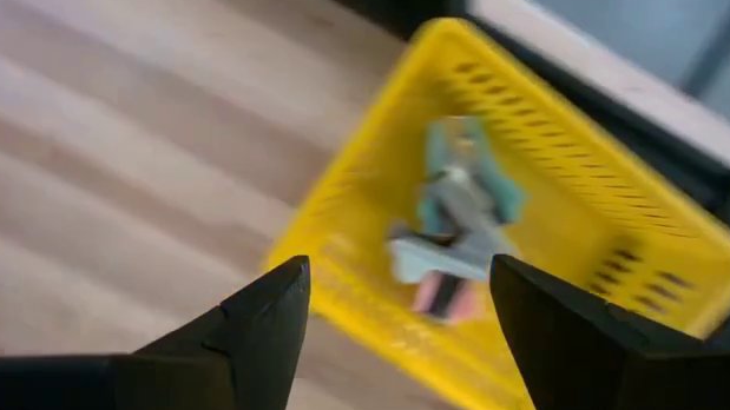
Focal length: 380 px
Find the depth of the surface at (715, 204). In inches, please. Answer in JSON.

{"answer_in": 6.7}

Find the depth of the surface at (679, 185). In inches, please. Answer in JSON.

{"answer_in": 6.7}

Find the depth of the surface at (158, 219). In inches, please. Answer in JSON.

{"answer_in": 7.8}

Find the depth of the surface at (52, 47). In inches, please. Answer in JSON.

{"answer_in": 7.2}

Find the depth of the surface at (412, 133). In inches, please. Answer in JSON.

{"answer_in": 7.3}

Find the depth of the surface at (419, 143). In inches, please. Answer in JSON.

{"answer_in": 7.4}

